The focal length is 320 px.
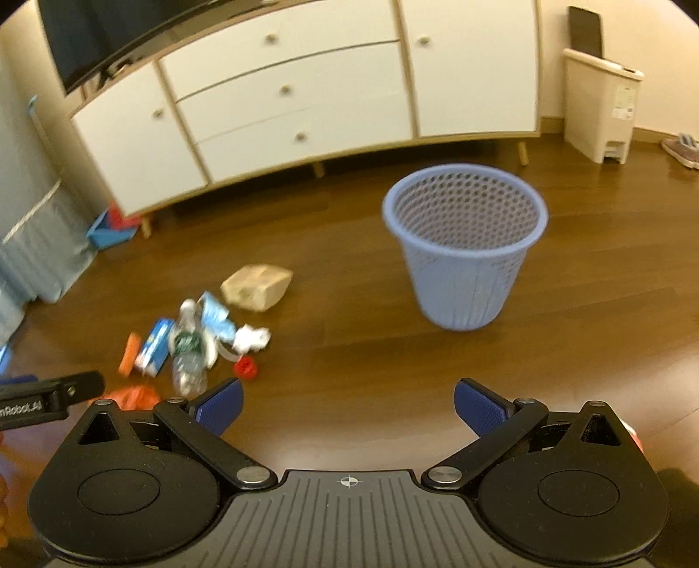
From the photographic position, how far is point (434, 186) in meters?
0.49

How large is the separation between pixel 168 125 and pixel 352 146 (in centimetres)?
51.1

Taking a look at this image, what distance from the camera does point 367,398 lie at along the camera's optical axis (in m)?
0.47

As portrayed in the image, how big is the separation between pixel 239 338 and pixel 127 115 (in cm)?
71.8

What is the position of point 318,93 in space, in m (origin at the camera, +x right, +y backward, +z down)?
(-0.060, -0.638, -0.489)

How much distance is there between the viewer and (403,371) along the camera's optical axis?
48.5 centimetres

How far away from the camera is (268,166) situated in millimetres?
791

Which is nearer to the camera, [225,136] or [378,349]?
[378,349]

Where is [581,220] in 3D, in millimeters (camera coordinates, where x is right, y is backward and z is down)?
(589, -602, -191)

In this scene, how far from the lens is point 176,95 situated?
1.979ft

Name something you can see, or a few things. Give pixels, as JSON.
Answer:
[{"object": "bin", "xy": [465, 245]}]

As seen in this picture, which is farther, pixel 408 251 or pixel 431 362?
pixel 431 362

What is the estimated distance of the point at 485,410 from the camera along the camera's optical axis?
0.297 feet

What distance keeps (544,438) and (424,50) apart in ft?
2.56

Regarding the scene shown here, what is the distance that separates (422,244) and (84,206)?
1.44 meters

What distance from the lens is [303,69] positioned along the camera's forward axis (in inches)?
23.16

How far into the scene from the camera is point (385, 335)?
0.53 m

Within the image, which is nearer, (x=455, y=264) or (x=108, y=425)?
(x=108, y=425)
